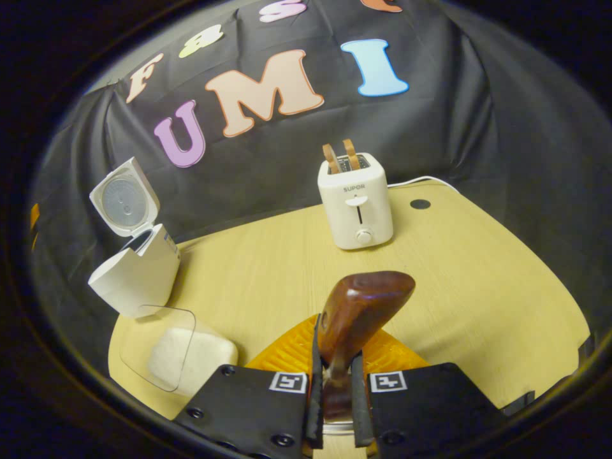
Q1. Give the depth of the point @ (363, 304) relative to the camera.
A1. About 6.5 centimetres

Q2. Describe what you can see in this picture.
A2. A gripper holds a dark brown wooden object over a light wooden table with a white toaster and an open white appliance on it, in front of a black cloth decorated with colourful letters.

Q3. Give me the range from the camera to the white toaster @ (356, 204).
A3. About 34.5 centimetres

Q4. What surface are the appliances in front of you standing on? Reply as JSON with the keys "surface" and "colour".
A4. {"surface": "wooden table", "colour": "light yellowish brown"}

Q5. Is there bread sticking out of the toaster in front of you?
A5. Yes, two slices.

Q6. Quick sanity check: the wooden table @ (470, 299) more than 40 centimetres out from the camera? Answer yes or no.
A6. No

